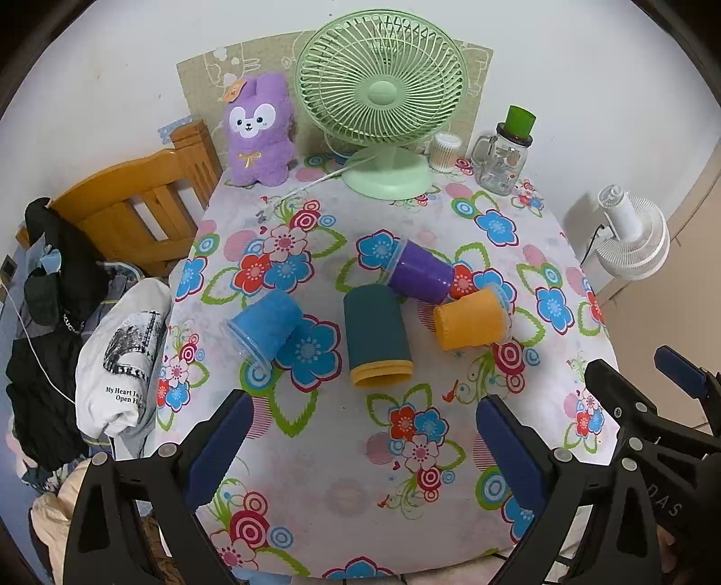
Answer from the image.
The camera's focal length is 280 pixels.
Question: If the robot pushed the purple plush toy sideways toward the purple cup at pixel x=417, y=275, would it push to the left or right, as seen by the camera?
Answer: right

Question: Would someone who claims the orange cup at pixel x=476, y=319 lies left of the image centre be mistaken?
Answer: yes

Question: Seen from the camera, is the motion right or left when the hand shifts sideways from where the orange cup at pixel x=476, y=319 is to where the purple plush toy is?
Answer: left

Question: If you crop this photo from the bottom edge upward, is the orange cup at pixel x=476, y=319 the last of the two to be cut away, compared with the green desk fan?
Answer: no

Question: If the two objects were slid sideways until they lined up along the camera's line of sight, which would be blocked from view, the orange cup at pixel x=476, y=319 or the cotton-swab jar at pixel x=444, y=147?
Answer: the cotton-swab jar

